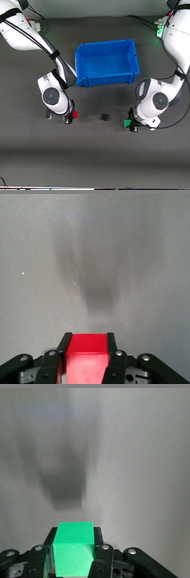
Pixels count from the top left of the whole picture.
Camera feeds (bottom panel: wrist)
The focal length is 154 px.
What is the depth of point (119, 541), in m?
0.228
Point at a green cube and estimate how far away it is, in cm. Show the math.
Pixel: (73, 548)
Edges: (52, 549), (94, 549)
Span in pixels = 94 - 52 = 42 px
Actual span: about 3.3 cm
Depth = focal length * actual span / span in pixels = 154 * 3.3 / 42 = 12.1 cm
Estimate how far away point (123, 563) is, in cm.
10.5
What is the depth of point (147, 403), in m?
0.161
